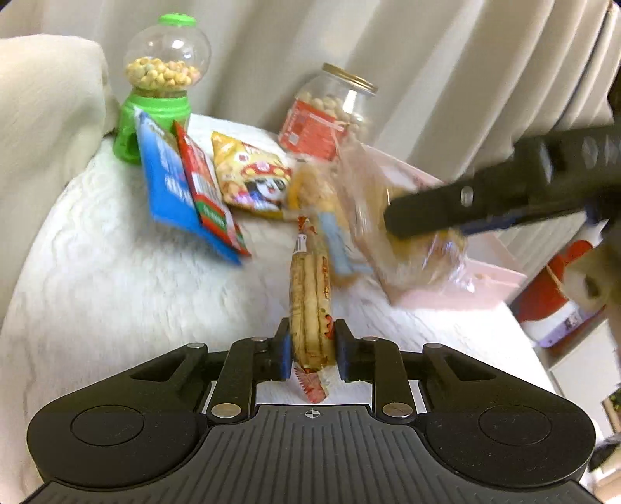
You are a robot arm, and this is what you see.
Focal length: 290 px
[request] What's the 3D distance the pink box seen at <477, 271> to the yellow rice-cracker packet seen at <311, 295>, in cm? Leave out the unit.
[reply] 18.8
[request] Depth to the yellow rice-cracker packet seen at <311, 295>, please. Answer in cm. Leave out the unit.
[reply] 13.5
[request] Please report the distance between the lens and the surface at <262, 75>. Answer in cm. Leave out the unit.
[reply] 36.8
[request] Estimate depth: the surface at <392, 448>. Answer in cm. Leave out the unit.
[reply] 4.7
